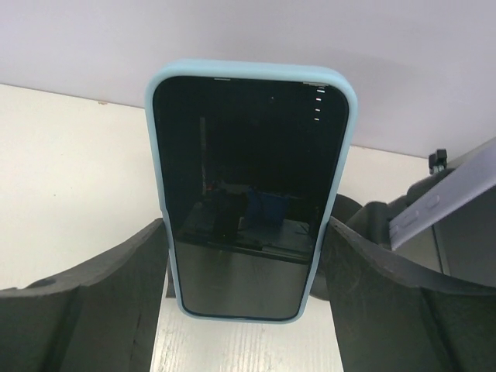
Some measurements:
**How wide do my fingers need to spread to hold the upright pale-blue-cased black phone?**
About 7.3 cm

